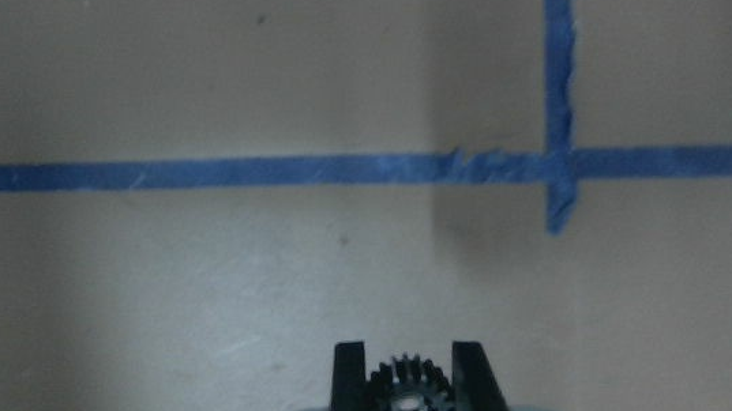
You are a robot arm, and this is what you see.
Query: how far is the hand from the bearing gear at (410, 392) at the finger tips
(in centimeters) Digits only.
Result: 0.6
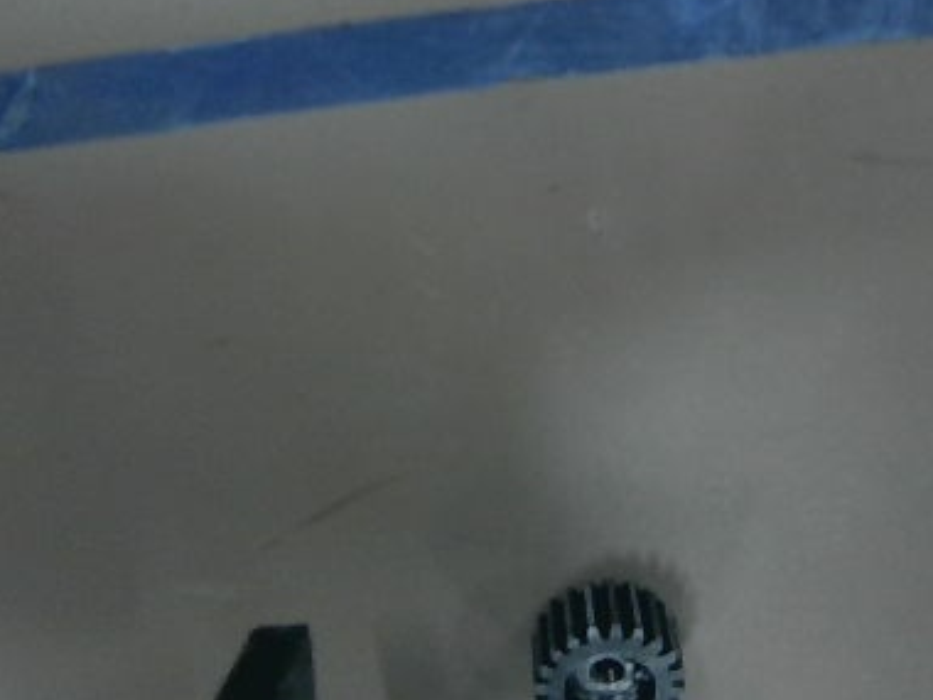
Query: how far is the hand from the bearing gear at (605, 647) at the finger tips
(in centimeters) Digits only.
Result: 0.6
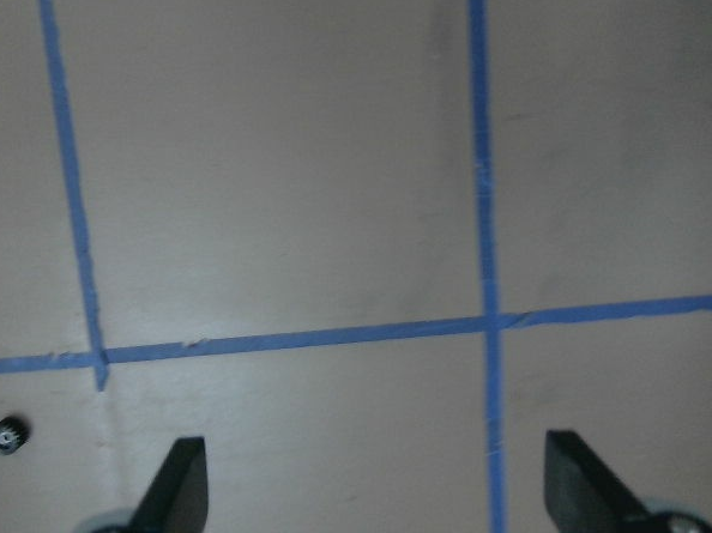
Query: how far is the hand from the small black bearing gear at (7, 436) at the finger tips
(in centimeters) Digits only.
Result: 30.7
